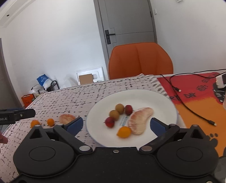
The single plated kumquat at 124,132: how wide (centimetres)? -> Just about 2.7 cm.
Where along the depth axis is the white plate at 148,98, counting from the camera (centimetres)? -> I'd estimate 28.3 cm.
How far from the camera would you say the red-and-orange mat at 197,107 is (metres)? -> Approximately 0.244 m.
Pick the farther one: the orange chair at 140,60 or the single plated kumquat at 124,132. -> The farther one is the orange chair.
